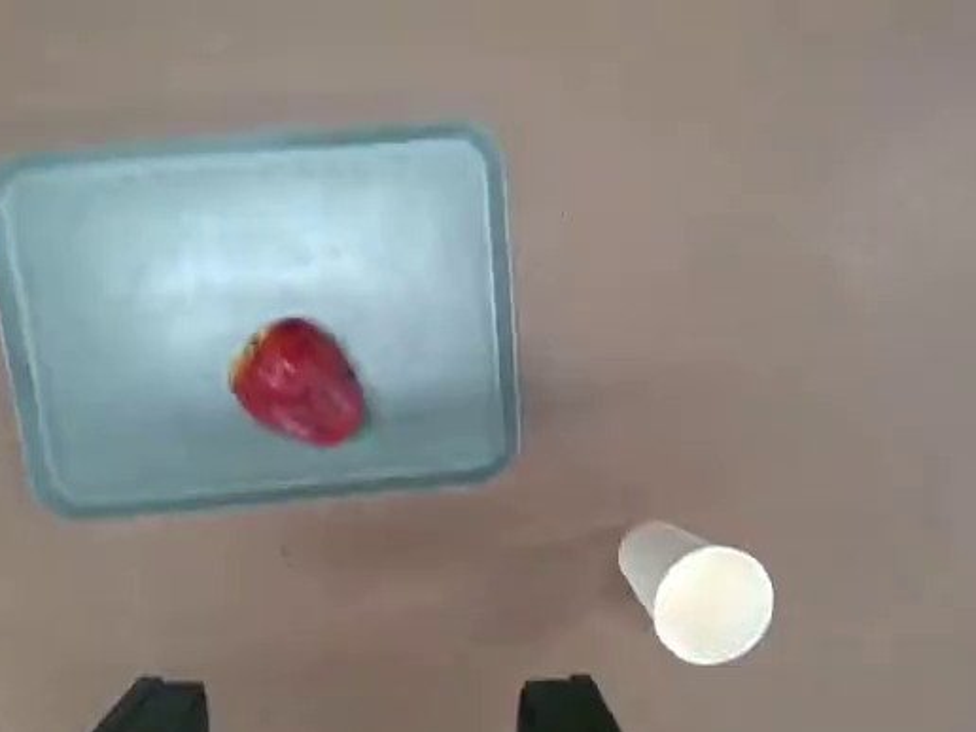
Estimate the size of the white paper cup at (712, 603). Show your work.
True size ~ 10.5 cm
Edge pixels: (667, 523), (741, 655)
Size in pixels = sqrt((741 - 667)**2 + (655 - 523)**2) = 151 px
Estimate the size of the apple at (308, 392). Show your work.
True size ~ 9.1 cm
Edge pixels: (252, 336), (352, 436)
Size in pixels = sqrt((352 - 252)**2 + (436 - 336)**2) = 141 px
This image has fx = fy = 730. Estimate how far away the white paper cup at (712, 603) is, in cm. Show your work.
Depth = focal length * true size / size in pixels = 730 * 10.5 / 151 = 50.8 cm
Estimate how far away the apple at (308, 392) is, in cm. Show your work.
Depth = focal length * true size / size in pixels = 730 * 9.1 / 141 = 47.1 cm
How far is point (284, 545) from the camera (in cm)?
54.7
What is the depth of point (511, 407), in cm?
53.5
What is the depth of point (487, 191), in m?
0.50
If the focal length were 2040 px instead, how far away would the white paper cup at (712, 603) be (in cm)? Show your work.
Depth = focal length * true size / size in pixels = 2040 * 10.5 / 151 = 141.9 cm
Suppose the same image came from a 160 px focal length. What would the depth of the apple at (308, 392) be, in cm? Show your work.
Depth = focal length * true size / size in pixels = 160 * 9.1 / 141 = 10.3 cm
